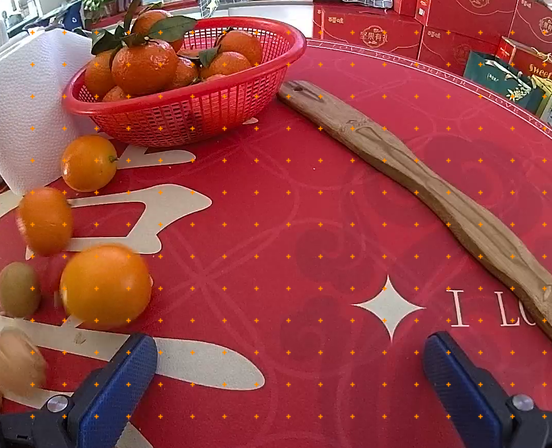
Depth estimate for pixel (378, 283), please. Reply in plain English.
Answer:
12.6 cm, roughly.
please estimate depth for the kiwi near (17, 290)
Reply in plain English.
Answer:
Roughly 10.8 cm.
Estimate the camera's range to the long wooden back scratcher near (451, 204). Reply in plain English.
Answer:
14.3 cm from the camera.
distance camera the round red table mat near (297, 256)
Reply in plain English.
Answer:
It's 13.7 cm away.
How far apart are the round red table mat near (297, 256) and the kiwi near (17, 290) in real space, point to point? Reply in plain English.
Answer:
Estimated: 13.4 cm.
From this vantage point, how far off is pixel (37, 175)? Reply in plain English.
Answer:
Roughly 17.2 cm.
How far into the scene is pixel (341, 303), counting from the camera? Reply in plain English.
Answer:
It's roughly 12.1 cm from the lens.
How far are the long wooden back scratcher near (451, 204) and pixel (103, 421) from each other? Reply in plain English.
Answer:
It comes to 17.0 cm.
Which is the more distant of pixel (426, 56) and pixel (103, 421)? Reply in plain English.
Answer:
Looks like pixel (426, 56).
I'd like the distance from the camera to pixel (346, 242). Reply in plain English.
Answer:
Close to 14.0 cm.
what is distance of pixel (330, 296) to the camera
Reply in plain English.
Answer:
Its depth is about 12.4 cm.
